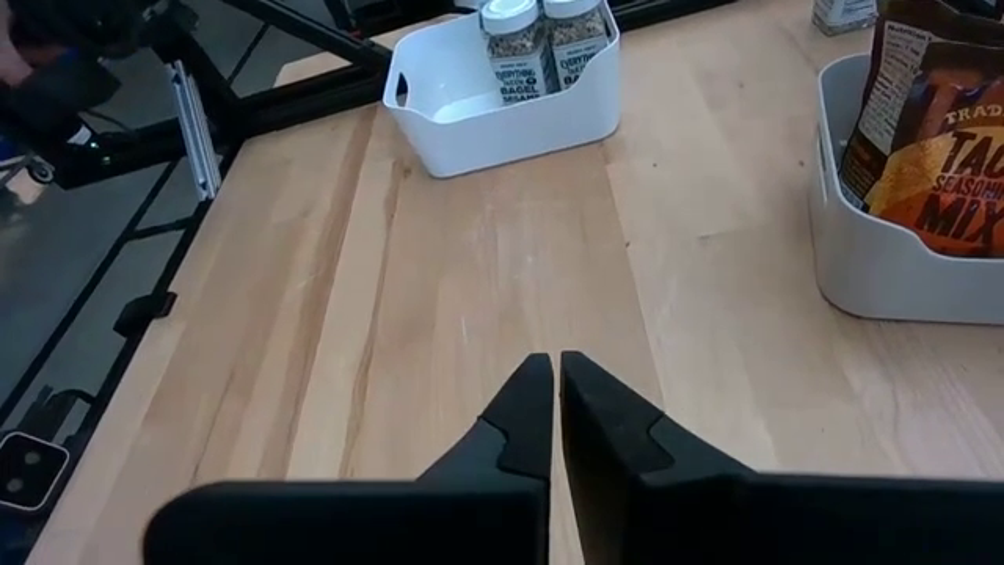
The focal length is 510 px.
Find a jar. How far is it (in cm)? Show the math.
Location: (513, 25)
Edges: (488, 55), (546, 41)
Span in pixels = √((546 − 488)² + (55 − 41)²) = 60 px
True span ≈ 4.8 cm
Distance = focal length × true span / span in pixels = 510 × 4.8 / 60 = 40.8 cm
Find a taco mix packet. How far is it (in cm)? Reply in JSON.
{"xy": [921, 165], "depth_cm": 23.9}
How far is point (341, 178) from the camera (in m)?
0.515
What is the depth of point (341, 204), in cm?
48.4
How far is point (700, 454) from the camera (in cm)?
6.3
